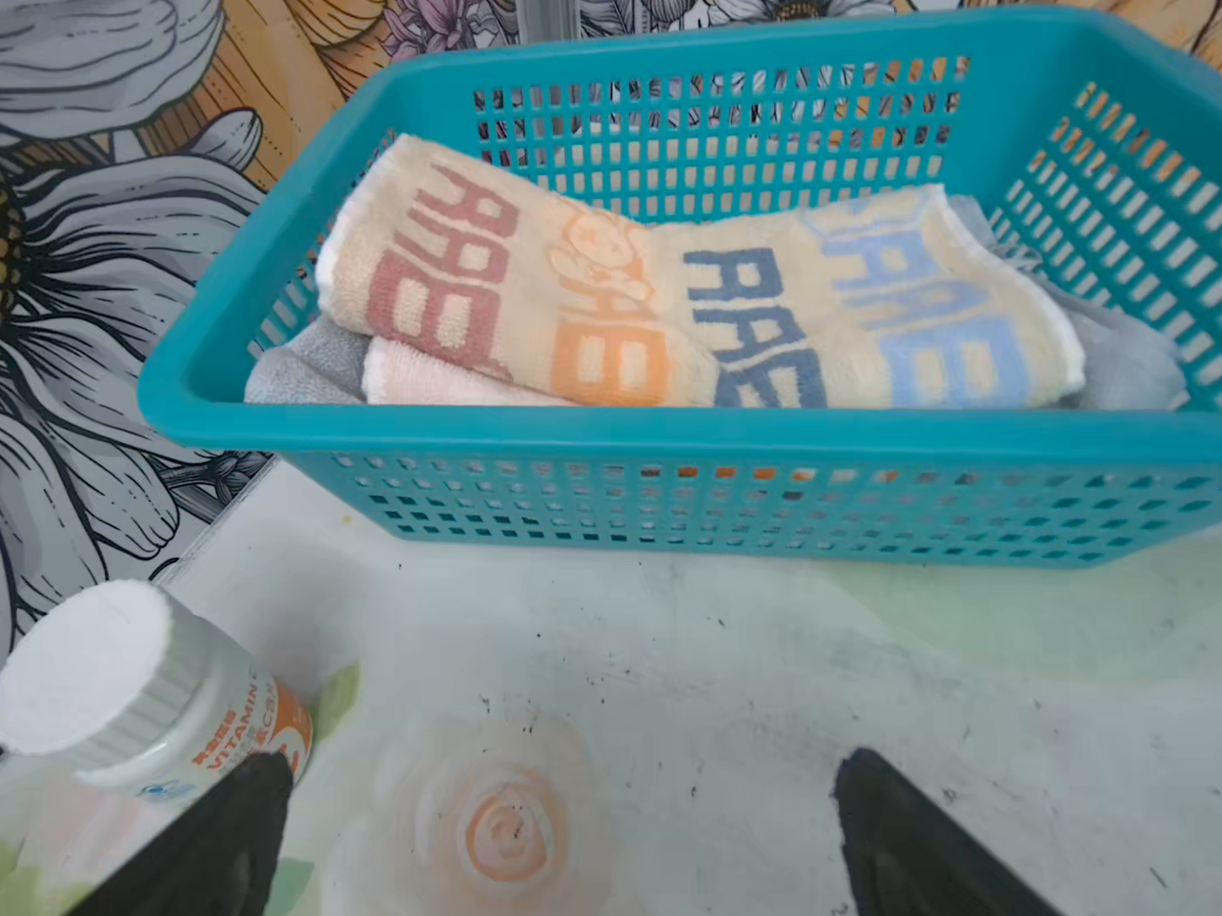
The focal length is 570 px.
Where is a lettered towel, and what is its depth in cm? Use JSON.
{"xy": [850, 304], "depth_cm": 23.1}
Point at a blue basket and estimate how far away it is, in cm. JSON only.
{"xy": [1187, 213], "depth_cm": 19.9}
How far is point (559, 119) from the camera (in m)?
0.316
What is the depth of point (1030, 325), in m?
0.186
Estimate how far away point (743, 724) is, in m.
0.190
